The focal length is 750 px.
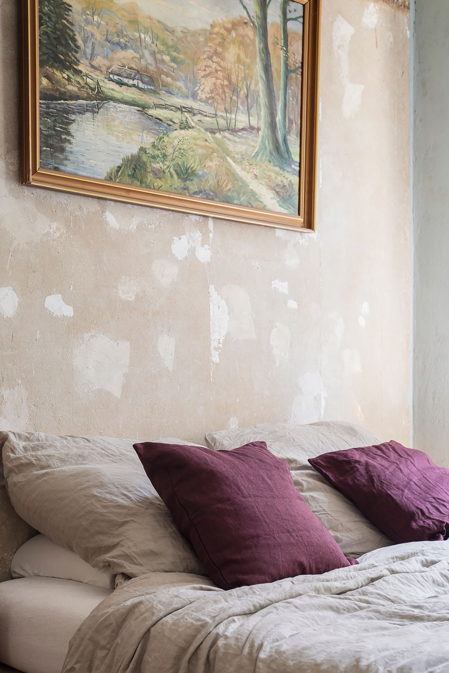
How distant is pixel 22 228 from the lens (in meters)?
2.25

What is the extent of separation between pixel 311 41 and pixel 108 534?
7.54 ft

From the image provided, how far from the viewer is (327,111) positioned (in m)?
3.34

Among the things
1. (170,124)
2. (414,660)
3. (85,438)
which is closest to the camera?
(414,660)

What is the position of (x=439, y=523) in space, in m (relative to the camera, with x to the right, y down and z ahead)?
(0.67, 0.59, 2.36)

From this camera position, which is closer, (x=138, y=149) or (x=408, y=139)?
(x=138, y=149)

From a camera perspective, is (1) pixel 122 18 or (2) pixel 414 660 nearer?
(2) pixel 414 660

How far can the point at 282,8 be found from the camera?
3098 millimetres

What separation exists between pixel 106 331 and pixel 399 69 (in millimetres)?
2204

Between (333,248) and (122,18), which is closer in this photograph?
(122,18)

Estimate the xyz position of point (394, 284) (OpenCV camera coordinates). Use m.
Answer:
(0.81, -0.25, 3.64)

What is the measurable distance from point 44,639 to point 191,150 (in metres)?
1.73

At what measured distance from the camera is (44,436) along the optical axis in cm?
216

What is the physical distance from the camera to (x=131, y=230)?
8.31ft

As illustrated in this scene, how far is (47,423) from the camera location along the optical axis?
226 centimetres

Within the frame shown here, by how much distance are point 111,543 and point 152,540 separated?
10 cm

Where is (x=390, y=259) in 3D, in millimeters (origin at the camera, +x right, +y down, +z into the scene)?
(789, -365, 3629)

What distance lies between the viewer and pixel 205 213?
2.76 metres

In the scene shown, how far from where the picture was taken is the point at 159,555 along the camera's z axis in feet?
5.98

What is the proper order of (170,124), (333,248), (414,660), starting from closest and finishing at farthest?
1. (414,660)
2. (170,124)
3. (333,248)

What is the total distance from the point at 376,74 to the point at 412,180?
0.55 m

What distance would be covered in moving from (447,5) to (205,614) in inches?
130

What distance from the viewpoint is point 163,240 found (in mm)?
2634
